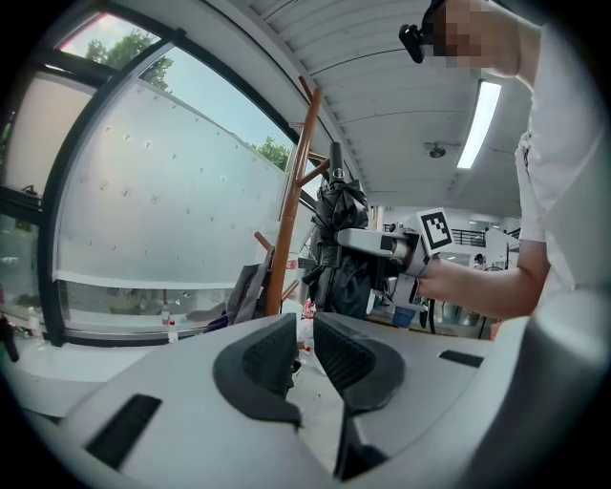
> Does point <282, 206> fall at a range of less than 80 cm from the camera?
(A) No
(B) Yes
A
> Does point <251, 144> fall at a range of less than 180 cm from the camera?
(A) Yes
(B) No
A
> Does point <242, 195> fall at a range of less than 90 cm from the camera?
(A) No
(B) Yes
A
